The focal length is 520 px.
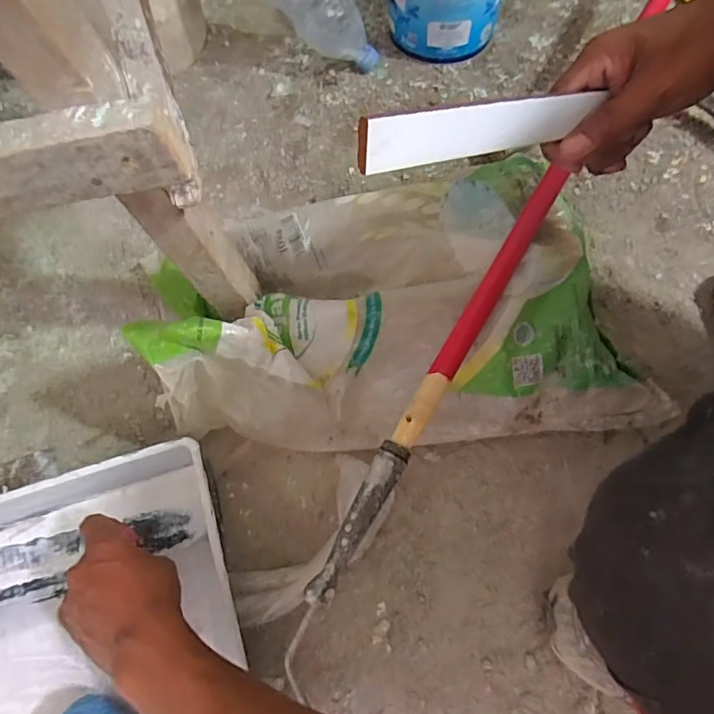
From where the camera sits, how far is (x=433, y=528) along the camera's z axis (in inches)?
20.61

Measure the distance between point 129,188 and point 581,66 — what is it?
321 mm

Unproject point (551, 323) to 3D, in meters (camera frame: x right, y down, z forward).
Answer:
(0.198, -0.034, 0.526)

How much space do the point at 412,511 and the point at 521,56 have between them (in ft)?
2.33

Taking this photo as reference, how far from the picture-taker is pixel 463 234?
57.7 cm

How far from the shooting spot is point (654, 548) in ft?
0.49

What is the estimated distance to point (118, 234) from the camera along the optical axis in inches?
27.63

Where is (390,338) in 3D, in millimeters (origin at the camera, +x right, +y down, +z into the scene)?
(34, -19, 519)

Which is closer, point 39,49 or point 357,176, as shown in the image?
point 39,49

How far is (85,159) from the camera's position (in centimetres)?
35.0

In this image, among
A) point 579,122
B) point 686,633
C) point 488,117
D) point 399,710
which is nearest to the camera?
point 686,633

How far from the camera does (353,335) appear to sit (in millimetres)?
524

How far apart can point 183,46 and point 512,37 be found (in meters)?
0.52

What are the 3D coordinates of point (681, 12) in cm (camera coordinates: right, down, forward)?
(20.2, -21.4, 32.1)

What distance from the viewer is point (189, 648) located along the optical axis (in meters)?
0.34

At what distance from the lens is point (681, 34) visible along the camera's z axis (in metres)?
0.31

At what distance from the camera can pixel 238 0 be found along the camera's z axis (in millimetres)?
903

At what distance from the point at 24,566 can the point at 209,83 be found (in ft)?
2.34

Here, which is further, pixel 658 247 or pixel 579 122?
pixel 658 247

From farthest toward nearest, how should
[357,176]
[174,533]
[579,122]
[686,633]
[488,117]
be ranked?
[357,176], [174,533], [579,122], [488,117], [686,633]

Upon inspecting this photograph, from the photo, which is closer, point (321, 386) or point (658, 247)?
point (321, 386)

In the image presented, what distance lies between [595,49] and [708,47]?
0.204 feet

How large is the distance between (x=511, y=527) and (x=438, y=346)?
0.645ft
